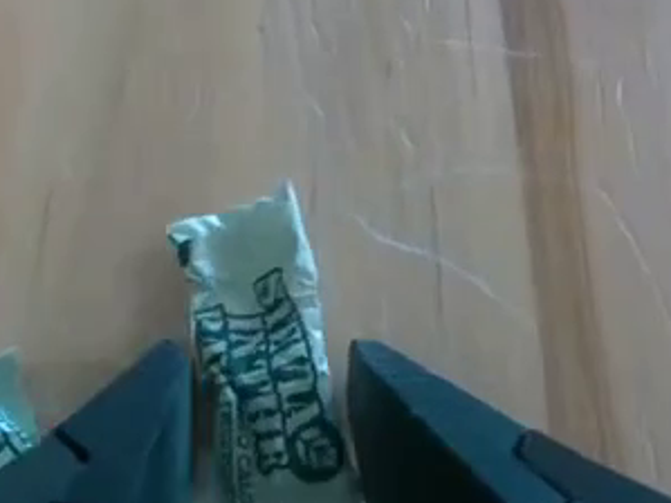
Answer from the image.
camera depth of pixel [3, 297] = 4.2 inches.
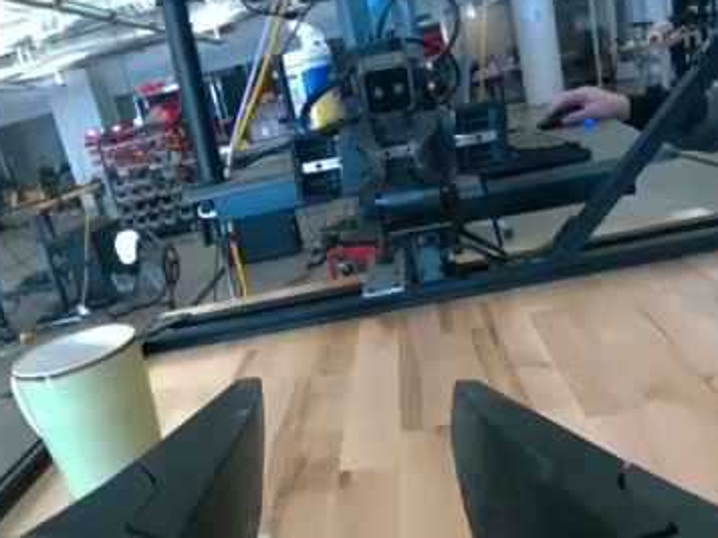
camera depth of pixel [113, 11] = 145.4 inches.
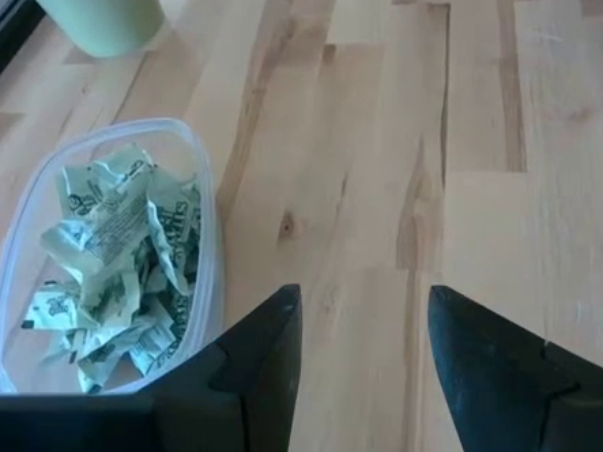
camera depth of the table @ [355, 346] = 8.0 inches.
